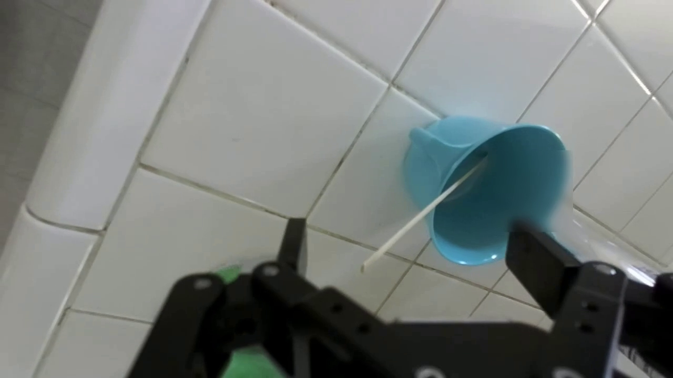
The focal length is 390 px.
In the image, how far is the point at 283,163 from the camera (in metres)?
0.250

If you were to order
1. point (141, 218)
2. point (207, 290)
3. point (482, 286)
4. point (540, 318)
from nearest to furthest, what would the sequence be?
point (207, 290) → point (141, 218) → point (482, 286) → point (540, 318)

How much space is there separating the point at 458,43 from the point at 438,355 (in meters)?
0.224

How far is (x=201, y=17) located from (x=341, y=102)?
0.301 ft

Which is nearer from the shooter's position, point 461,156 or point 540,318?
point 461,156

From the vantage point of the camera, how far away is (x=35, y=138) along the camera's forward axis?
1.058 meters

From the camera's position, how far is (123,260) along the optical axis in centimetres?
24.5

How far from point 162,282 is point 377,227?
0.159m

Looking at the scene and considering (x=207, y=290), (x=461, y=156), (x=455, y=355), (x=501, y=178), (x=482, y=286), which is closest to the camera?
(x=455, y=355)

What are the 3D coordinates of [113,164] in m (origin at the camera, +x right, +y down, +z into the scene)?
(-0.125, -0.014, 0.216)

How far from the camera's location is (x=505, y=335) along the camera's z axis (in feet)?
0.298

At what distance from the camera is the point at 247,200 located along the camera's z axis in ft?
0.833

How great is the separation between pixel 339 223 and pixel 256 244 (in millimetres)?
62

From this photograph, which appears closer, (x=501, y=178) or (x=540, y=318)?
(x=501, y=178)

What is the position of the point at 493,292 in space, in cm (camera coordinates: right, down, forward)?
(15.9, 10.5, 39.4)

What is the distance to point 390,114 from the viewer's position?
0.848 ft

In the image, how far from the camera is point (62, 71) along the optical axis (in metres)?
1.005

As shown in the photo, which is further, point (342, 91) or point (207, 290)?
point (342, 91)

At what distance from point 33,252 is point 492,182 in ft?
1.004

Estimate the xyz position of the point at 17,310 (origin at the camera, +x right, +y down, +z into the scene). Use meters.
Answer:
(-0.197, 0.075, 0.237)

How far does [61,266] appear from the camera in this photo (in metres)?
0.233

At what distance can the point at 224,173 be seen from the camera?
0.788ft

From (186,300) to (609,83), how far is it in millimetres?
349
